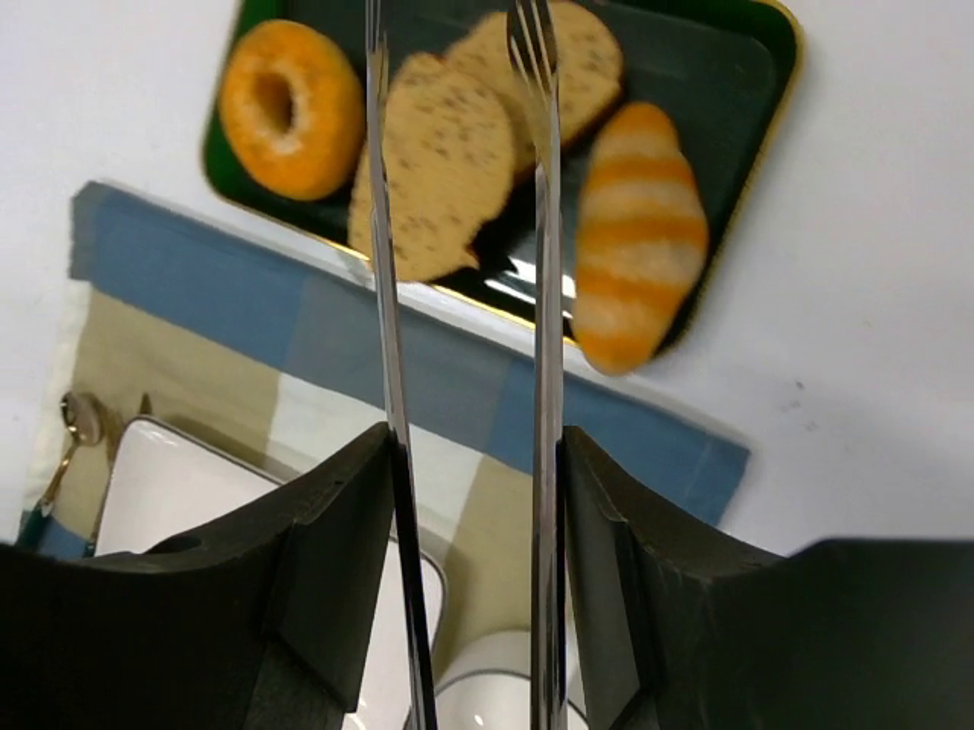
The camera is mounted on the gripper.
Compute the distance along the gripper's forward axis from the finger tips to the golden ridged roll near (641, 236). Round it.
14 centimeters
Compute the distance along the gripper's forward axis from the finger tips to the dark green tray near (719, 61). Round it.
22 centimeters
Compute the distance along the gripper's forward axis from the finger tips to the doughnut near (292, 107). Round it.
25 centimeters
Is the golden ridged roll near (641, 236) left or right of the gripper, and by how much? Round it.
right by 7 centimeters
